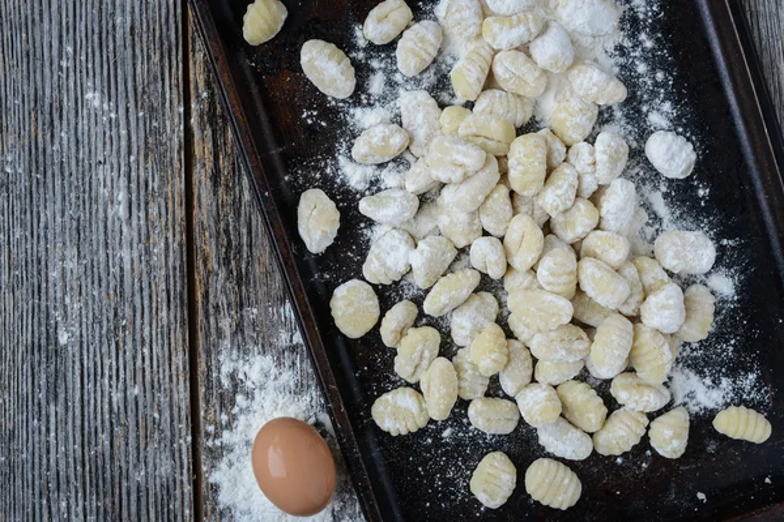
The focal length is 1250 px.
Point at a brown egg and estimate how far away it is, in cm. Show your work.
Position in the image: (293, 466)
Opposite edges: (272, 420), (315, 513)
Apparent size = sqrt((315 - 272)**2 + (513 - 420)**2) = 102 px
True size ~ 5.7 cm
Distance from the camera = focal length * true size / apparent size = 1250 * 5.7 / 102 = 69.9 cm
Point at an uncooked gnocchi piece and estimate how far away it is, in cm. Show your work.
Position in the image: (541, 308)
Opposite edges: (507, 302), (571, 316)
Apparent size = sqrt((571 - 507)**2 + (316 - 302)**2) = 66 px
True size ~ 3.5 cm
Distance from the camera = focal length * true size / apparent size = 1250 * 3.5 / 66 = 66.3 cm
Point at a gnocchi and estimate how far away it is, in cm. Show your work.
Position in the image: (316, 219)
Opposite edges: (314, 188), (320, 252)
Apparent size = sqrt((320 - 314)**2 + (252 - 188)**2) = 64 px
True size ~ 3.6 cm
Distance from the camera = focal length * true size / apparent size = 1250 * 3.6 / 64 = 70.3 cm
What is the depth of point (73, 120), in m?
0.757
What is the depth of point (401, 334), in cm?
69.8
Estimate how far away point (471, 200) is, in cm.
67.9
